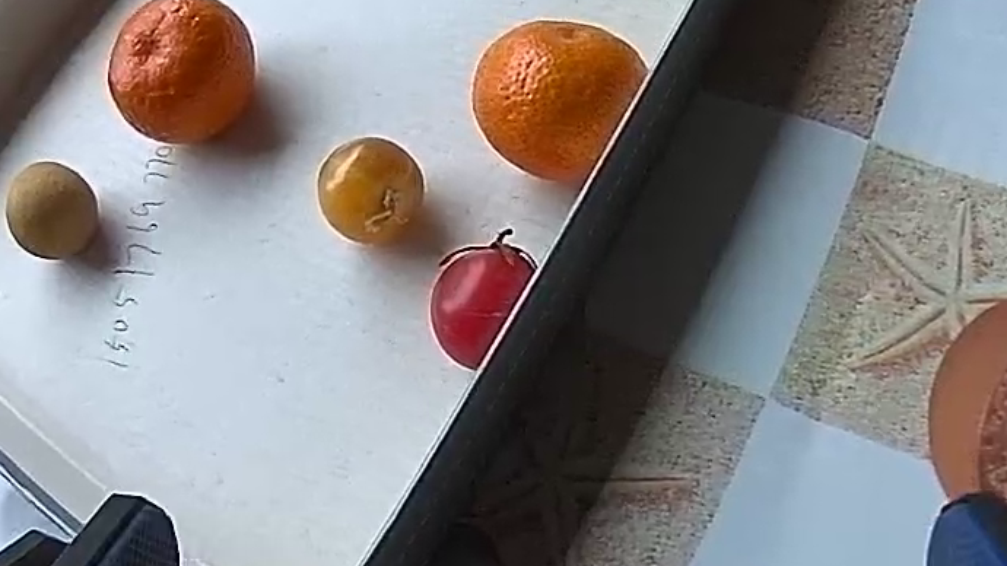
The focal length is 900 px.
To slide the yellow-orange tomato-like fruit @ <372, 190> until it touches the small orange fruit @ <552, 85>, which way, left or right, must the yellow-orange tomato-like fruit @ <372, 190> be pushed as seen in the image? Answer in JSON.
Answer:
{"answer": "right"}
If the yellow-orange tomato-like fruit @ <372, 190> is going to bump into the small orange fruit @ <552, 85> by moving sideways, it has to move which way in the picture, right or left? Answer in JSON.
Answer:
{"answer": "right"}
